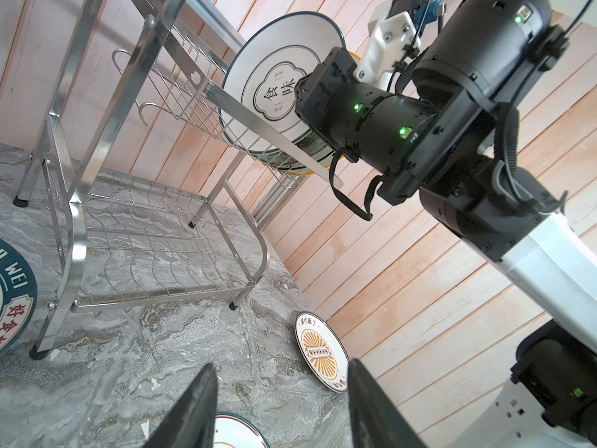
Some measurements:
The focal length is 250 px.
camera-to-surface at [514, 64] distance: 6 in
the surface at [104, 92] distance from viewpoint: 17 in
the surface at [24, 378] vs the surface at [112, 254] nearer camera: the surface at [24, 378]
d_depth(the surface at [231, 279], the surface at [106, 141]): 14 in
3D dist the surface at [106, 141] to the surface at [24, 378]: 9 in
distance camera to the surface at [533, 160]: 25 in
the surface at [514, 64]–the surface at [104, 92] distance: 23 in
